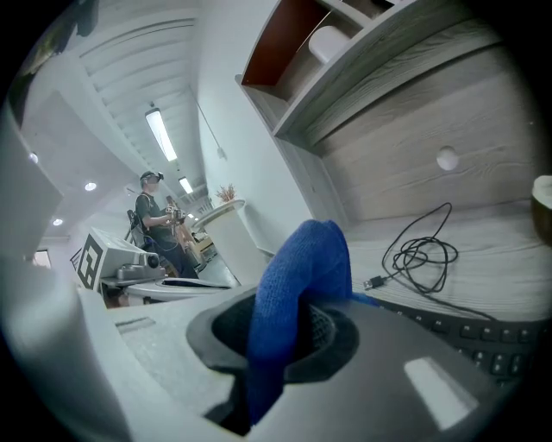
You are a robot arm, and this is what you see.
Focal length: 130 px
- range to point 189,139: 7 ft
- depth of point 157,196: 9 ft
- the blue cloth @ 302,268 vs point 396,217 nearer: The blue cloth @ 302,268
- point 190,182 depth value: 12 ft
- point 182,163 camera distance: 9 ft
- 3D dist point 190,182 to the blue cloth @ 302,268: 15 ft
